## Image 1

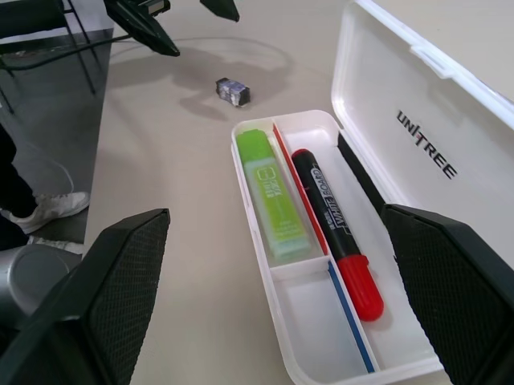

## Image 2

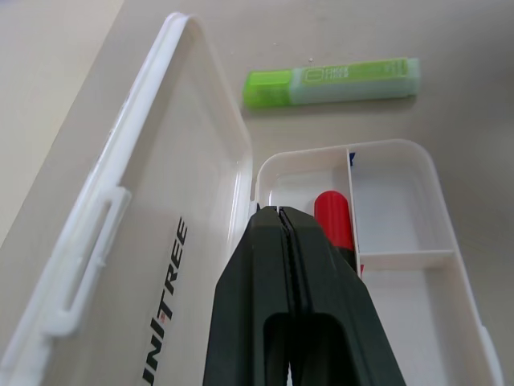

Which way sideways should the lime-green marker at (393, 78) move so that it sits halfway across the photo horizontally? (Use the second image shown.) Left
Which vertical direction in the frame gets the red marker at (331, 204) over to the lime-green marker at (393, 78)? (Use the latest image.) Up
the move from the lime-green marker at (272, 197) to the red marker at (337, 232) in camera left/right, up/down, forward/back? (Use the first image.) Right by 0.036 m, down by 0.020 m, back by 0.023 m
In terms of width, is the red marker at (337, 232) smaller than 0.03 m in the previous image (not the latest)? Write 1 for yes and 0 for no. 1
